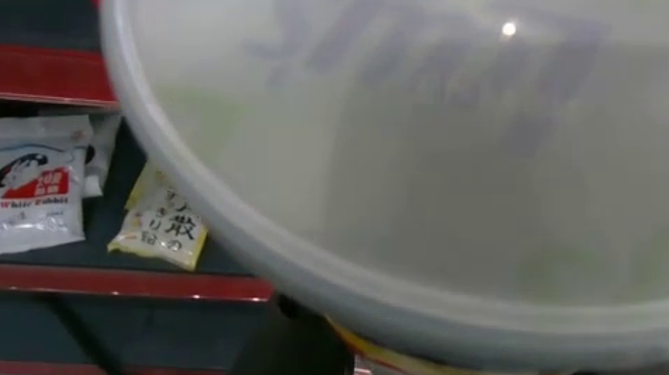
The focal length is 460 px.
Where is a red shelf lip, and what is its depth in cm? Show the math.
Location: (4, 72)
Edges: (32, 100), (37, 48)
Apparent size = √((37 - 32)² + (100 - 48)²) = 52 px
Actual size ≈ 3.9 cm
Depth = focal length × actual size / apparent size = 460 × 3.9 / 52 = 34.5 cm
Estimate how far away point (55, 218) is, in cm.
68.3
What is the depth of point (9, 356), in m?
0.985
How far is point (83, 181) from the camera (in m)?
0.708
